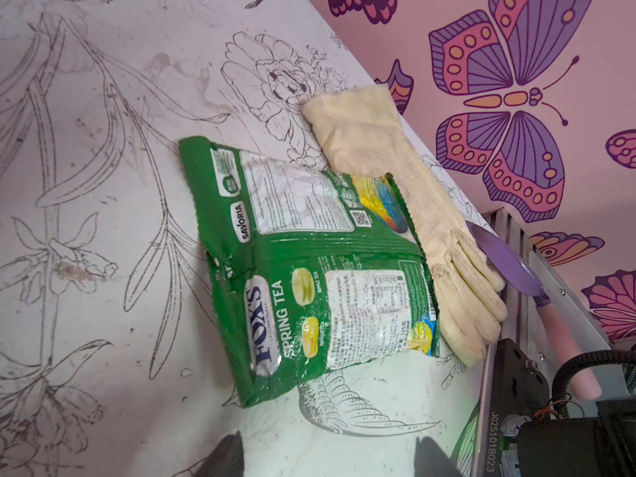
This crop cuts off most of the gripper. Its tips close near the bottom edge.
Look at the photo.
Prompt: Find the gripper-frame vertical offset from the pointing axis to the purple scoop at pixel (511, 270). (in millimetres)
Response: 56 millimetres down.

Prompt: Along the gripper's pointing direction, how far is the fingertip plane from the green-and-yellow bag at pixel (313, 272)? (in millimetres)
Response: ~79 millimetres.

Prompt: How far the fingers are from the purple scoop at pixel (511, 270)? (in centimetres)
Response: ~30.2 centimetres.

